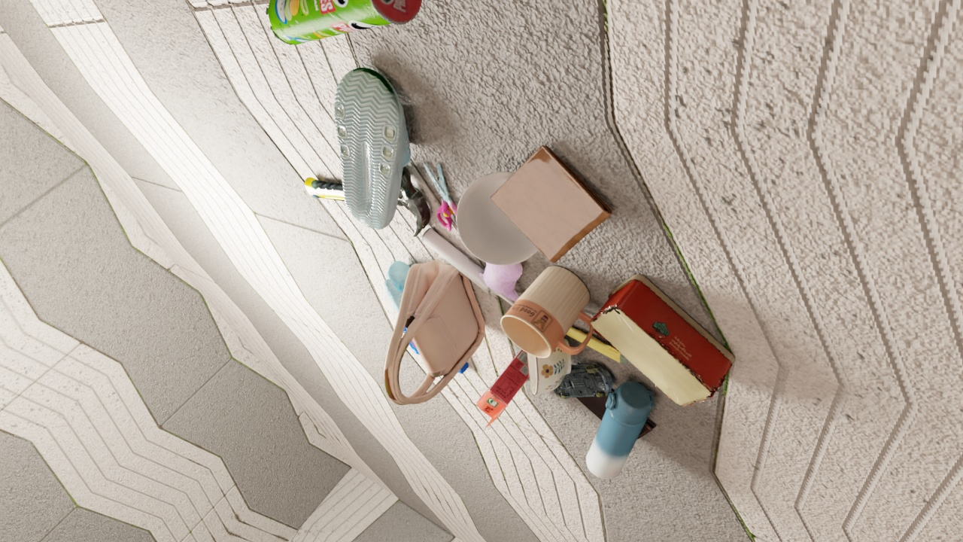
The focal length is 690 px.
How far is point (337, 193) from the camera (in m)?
1.16
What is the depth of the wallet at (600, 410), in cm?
116.2
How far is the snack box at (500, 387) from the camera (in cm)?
125.4
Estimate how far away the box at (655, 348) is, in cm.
87.7
